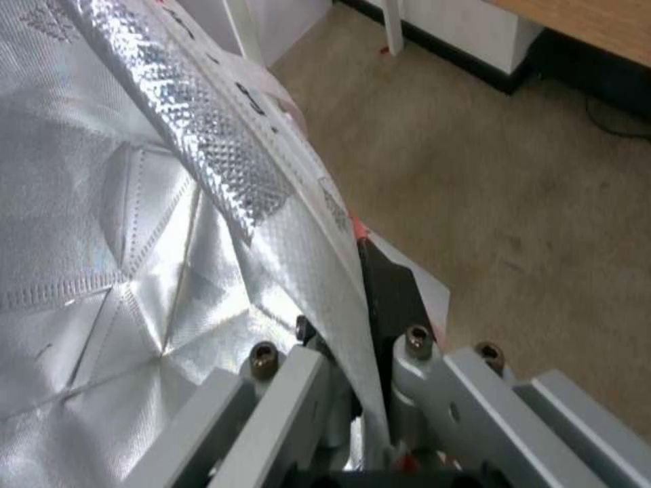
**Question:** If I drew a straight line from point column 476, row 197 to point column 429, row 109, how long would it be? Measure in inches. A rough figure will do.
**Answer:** 12

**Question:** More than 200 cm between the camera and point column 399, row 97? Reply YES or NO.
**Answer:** NO

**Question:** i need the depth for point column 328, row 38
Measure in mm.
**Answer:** 1415

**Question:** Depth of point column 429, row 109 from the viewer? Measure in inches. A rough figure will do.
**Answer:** 43

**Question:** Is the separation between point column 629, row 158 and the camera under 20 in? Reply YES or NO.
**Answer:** NO

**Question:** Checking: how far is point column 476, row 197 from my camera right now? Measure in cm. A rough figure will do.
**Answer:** 91

